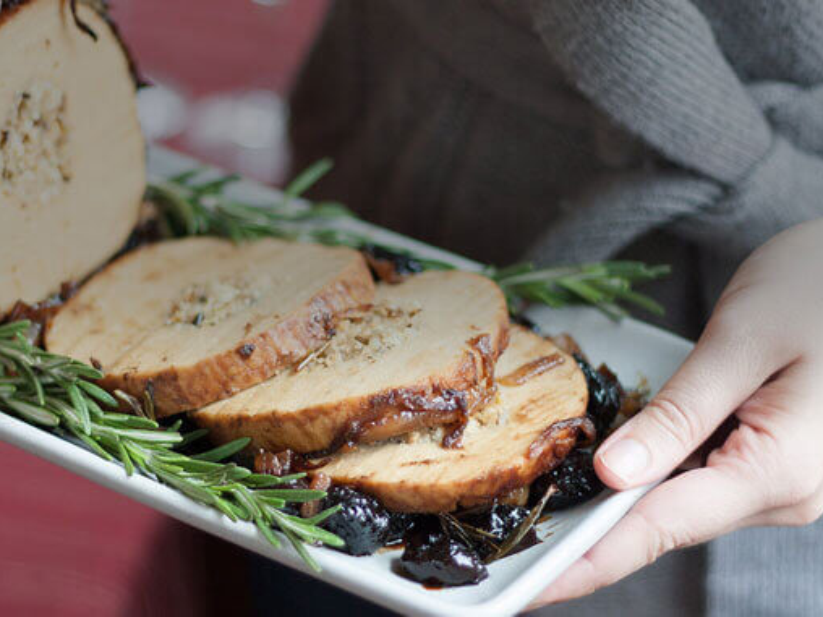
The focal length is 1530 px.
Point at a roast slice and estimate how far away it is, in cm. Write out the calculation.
Pixel: (208, 316)
Endpoints: (49, 345), (373, 284)
Span in the image = sqrt((373 - 49)^2 + (345 - 284)^2) = 330 px
True span: about 9.5 cm
Depth = focal length * true span / span in the image = 1530 * 9.5 / 330 = 44.0 cm
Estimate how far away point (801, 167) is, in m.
0.456
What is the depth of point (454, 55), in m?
0.491
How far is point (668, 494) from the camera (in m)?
0.396
